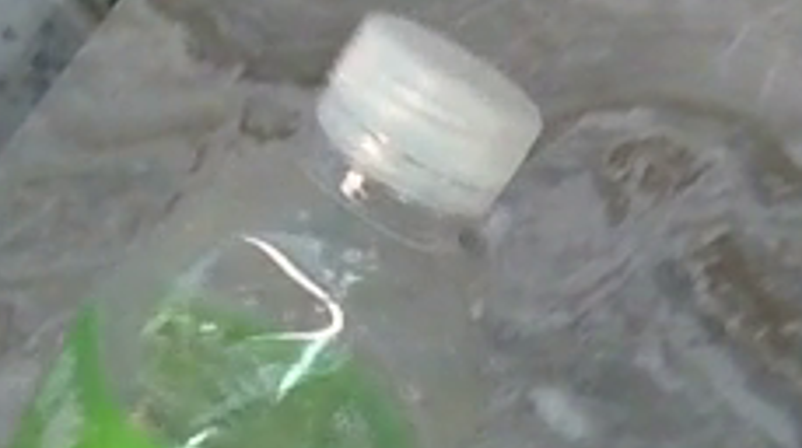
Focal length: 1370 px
### Suppose the white cap at pixel column 422, row 117 and the bottle at pixel column 260, row 397 swapped spots. In the image, which side of the white cap at pixel column 422, row 117 would the bottle at pixel column 260, row 397 then be on: left or right?
right

### Pushing the bottle at pixel column 260, row 397 in a straight line until it touches the white cap at pixel column 422, row 117: which way does the bottle at pixel column 260, row 397 travel in the camera's view, right or left?
right

### Would a photo of the bottle at pixel column 260, row 397 taken from the same distance as one of the white cap at pixel column 422, row 117 show it larger?
yes

### Is it a mistake to think the white cap at pixel column 422, row 117 is larger in real life than the bottle at pixel column 260, row 397?
yes

### Scanning the photo bottom row first and moving up, which gets encountered earlier, the bottle at pixel column 260, row 397 or the white cap at pixel column 422, row 117?
the bottle

